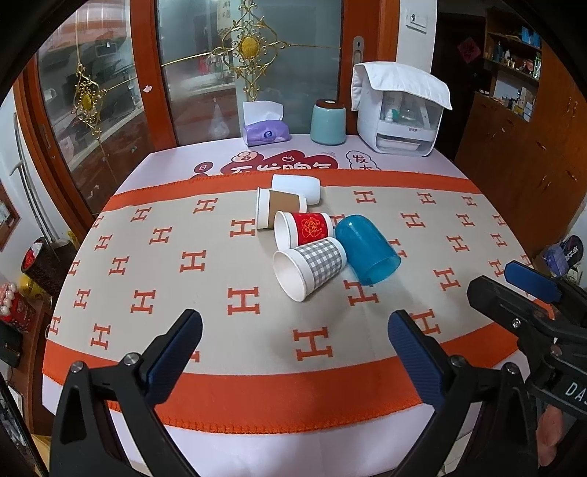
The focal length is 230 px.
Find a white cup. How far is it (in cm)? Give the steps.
Location: (296, 187)
Endpoints: (271, 188), (320, 192)
Apparent span = sqrt((320 - 271)^2 + (192 - 188)^2) = 49 px
True span: about 9.2 cm
Depth = focal length * true span / apparent span = 230 * 9.2 / 49 = 43.2 cm
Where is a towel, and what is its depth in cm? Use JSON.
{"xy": [403, 79], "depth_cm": 43.4}
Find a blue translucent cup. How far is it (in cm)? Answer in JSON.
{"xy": [367, 253], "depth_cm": 30.2}
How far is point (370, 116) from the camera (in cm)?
56.3
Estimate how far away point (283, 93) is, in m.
0.64
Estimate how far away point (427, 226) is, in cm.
41.8
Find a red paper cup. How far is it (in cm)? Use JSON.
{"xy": [303, 229], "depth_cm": 32.7}
